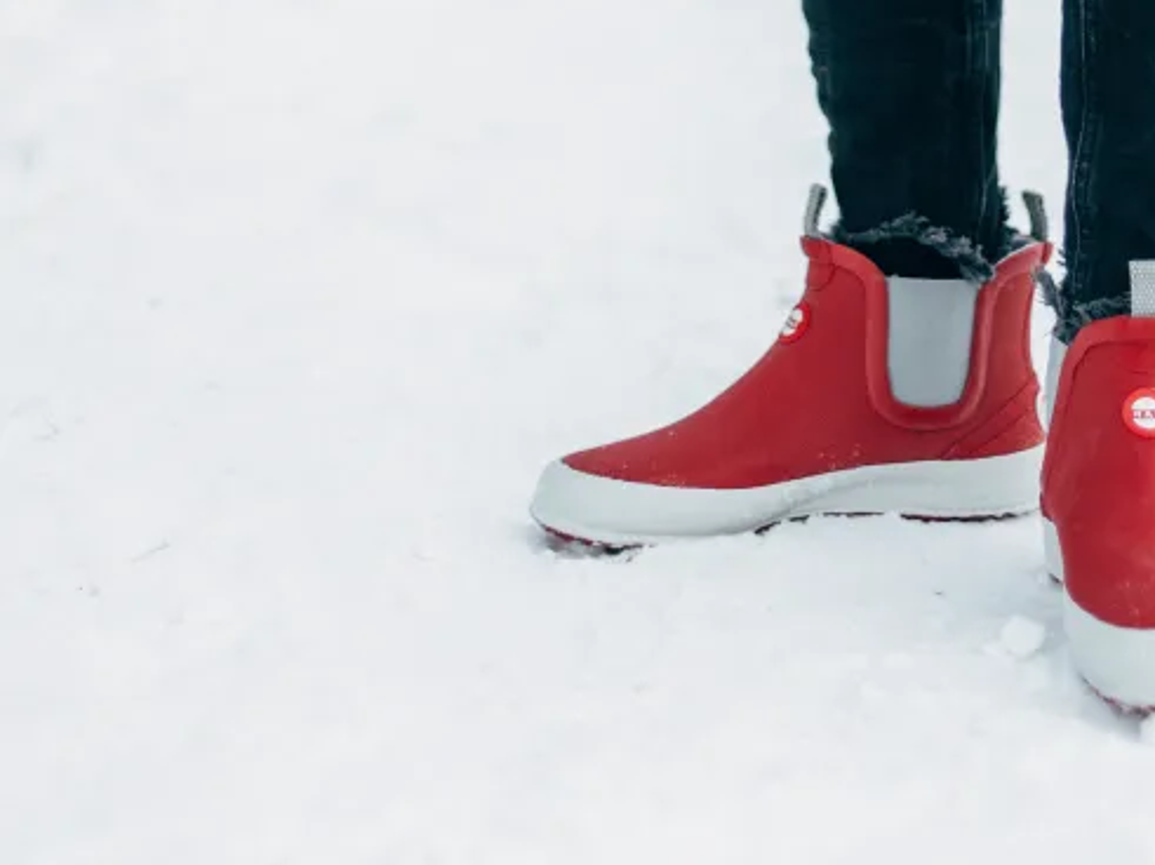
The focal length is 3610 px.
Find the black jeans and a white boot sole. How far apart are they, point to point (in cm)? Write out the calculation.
Black jeans: pixel (944, 10), depth: about 185.5 cm
White boot sole: pixel (782, 501), depth: about 189.1 cm
Difference in the image plane: about 27.2 cm
Depth difference = 189.1 - 185.5 = 3.6 cm
Straight-line distance = sqrt(difference in the image plane^2 + depth difference^2) = sqrt(27.2^2 + 3.6^2) = 27.4 cm
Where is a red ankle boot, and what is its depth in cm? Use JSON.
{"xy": [838, 414], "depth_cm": 189.5}
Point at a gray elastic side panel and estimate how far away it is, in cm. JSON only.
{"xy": [930, 339], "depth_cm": 189.0}
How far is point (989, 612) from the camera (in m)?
1.816
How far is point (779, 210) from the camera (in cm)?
246.9
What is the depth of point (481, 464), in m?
2.011
